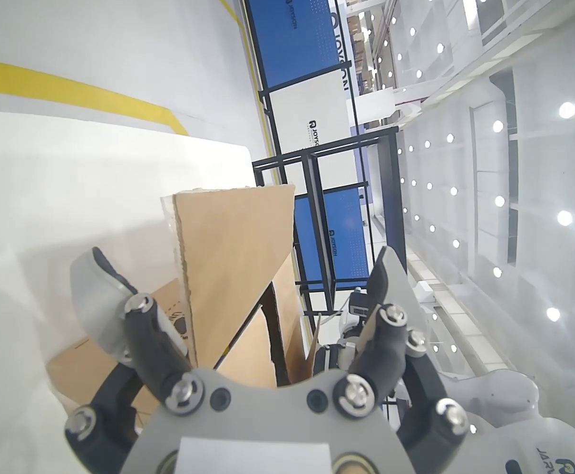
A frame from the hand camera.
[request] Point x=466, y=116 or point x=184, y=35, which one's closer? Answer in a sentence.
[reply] For point x=184, y=35 versus point x=466, y=116, closer to the camera is point x=184, y=35.
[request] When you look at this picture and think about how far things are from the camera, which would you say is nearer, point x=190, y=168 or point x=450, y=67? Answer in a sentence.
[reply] Of point x=190, y=168 and point x=450, y=67, the one in front from the camera's view is point x=190, y=168.
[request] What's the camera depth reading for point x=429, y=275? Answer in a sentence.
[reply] In camera coordinates, point x=429, y=275 has a depth of 5.40 meters.
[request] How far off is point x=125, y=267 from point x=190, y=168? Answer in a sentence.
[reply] Between point x=190, y=168 and point x=125, y=267, the distance is 0.22 meters.
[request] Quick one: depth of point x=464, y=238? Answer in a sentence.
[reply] From the lens, point x=464, y=238 is about 4.98 meters away.
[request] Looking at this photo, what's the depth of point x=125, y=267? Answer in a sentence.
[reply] From the lens, point x=125, y=267 is about 0.26 meters away.
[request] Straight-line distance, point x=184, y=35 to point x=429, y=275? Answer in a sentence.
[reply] The straight-line distance between point x=184, y=35 and point x=429, y=275 is 6.06 meters.
